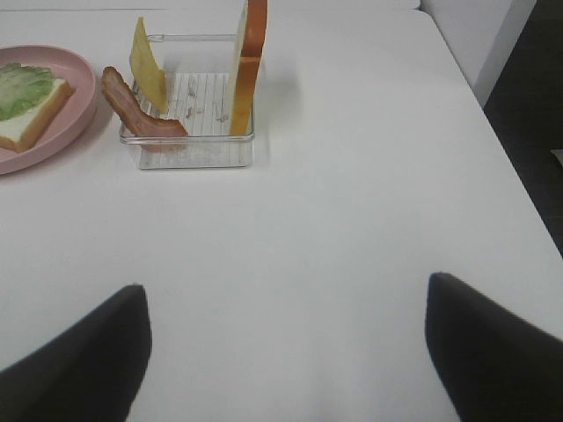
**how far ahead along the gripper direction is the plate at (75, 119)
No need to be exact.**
37 centimeters

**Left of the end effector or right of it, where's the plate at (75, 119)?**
Left

